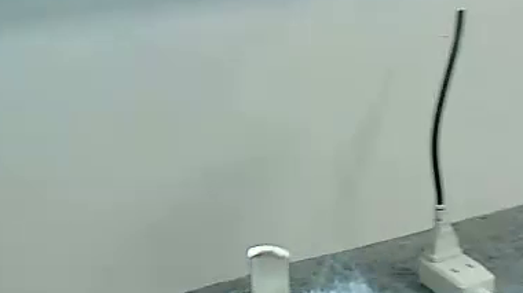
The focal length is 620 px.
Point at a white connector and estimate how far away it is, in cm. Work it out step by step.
Location: (449, 273)
Opposite edges: (421, 282), (462, 252)
Size in the image = sqrt((462 - 421)^2 + (282 - 252)^2) = 51 px
Real size ≈ 3.7 cm
Distance = focal length * real size / size in the image = 620 * 3.7 / 51 = 45.0 cm
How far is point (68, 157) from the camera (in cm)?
42.3
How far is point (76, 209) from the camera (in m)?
0.438
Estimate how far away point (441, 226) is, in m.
0.454
